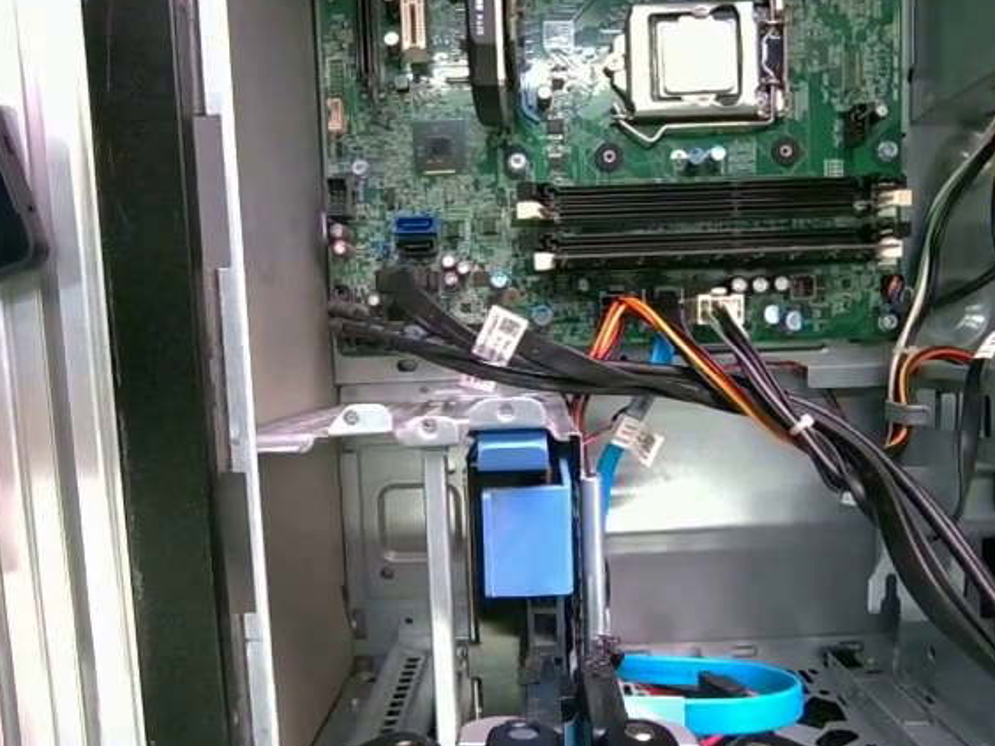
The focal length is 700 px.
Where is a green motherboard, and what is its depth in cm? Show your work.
Position in the image: (410, 147)
Edge pixels: (327, 162), (900, 162)
Size in pixels = 900 - 327 = 573 px
Physical size: about 24.2 cm
Distance from the camera = focal length * physical size / size in pixels = 700 * 24.2 / 573 = 29.6 cm
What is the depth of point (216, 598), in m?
0.149
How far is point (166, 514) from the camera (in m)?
0.147
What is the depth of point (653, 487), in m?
0.323
